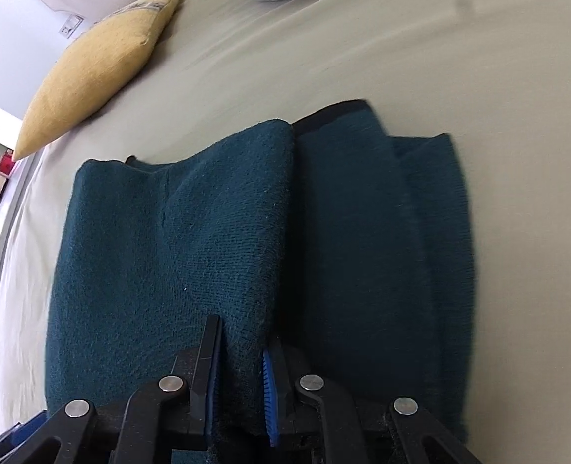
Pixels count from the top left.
(1) Let me know the depth of the surface at (385,41). Give it in centimetres. Roughly is fine.
Solution: 22 centimeters.
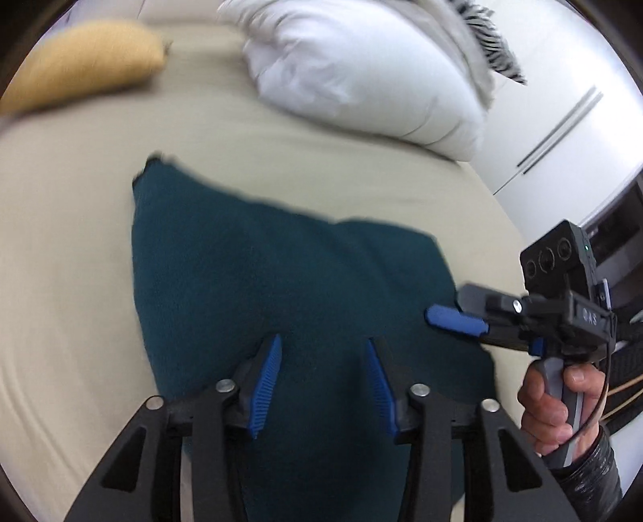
(2) Let me know the depth of the surface at (443,318). Give it in centimetres. Roughly is fine.
Solution: 17 centimeters.
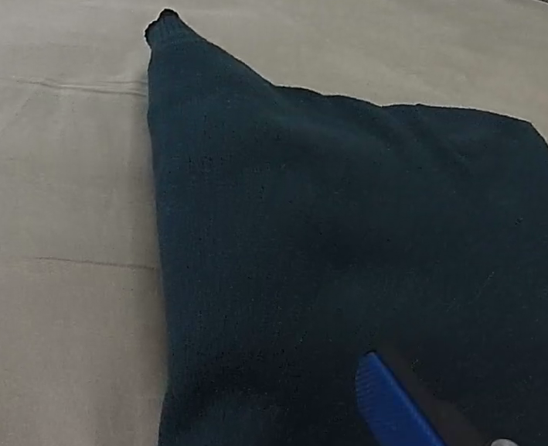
(3) Let me know the depth of the surface at (455,124). Give it in centimetres. Roughly is fine.
Solution: 28 centimeters.
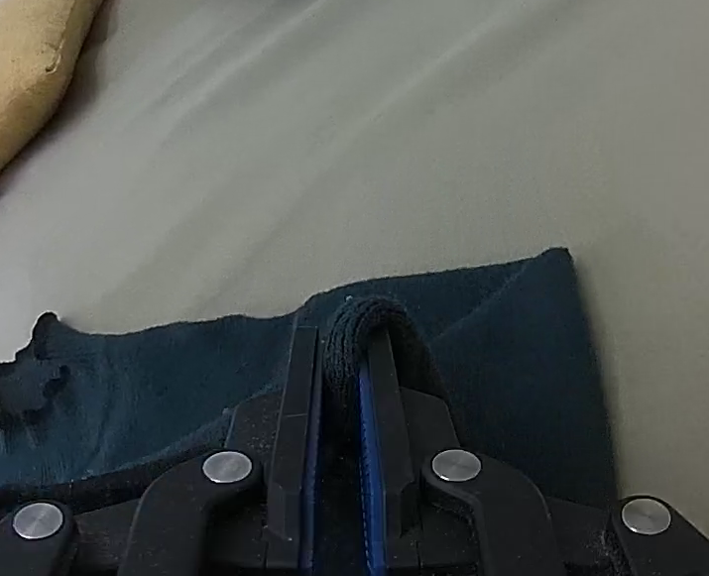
(4) Let me know the depth of the surface at (127,440). Give it in centimetres. Roughly is fine.
Solution: 26 centimeters.
